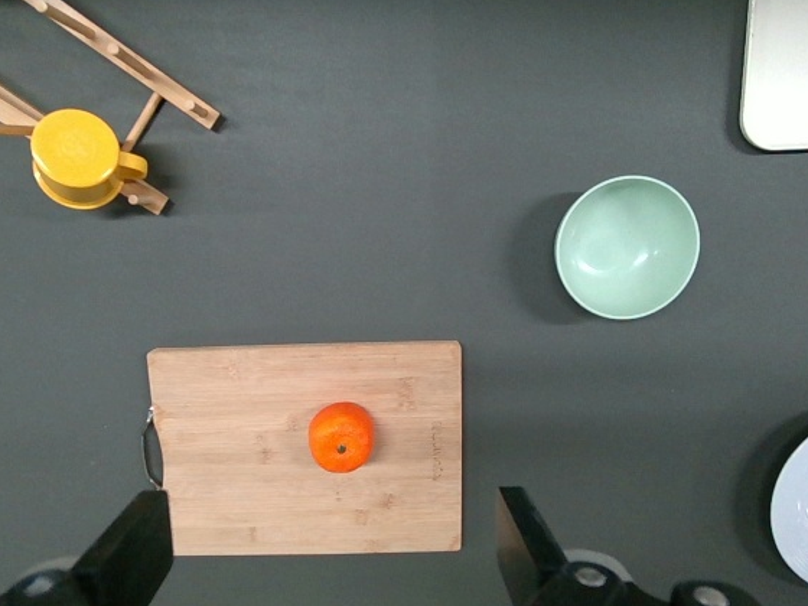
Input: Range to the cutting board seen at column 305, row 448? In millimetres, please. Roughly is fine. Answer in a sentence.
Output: Relative to the camera, the cutting board seen at column 305, row 448 sits at a depth of 602 millimetres.
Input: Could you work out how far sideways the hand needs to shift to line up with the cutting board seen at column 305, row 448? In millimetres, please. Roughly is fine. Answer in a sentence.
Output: Seen from the wrist camera, the cutting board seen at column 305, row 448 is offset from the fingertips by 61 millimetres to the left.
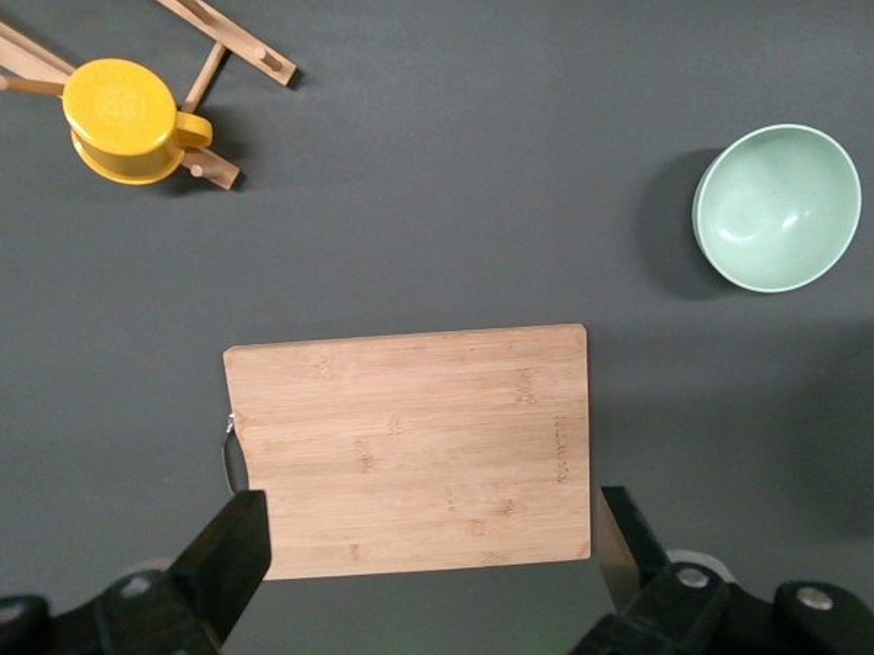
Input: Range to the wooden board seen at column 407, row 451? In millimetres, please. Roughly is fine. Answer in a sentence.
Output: Relative to the camera, the wooden board seen at column 407, row 451 sits at a depth of 532 millimetres.
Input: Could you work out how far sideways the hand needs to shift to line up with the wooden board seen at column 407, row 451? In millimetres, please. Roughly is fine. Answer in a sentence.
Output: Seen from the wrist camera, the wooden board seen at column 407, row 451 is offset from the fingertips by 50 millimetres to the left.
